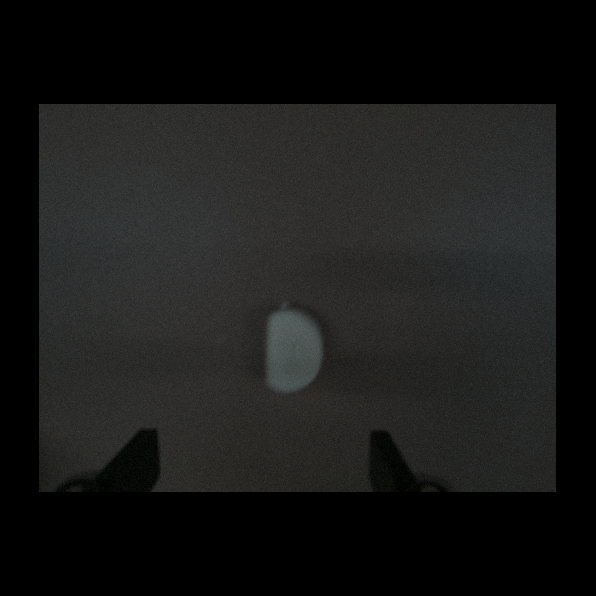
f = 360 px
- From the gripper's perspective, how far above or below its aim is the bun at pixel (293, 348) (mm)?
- Up 27 mm
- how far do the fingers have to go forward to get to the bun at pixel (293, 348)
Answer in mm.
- 114 mm
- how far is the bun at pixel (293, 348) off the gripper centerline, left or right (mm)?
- Right 15 mm
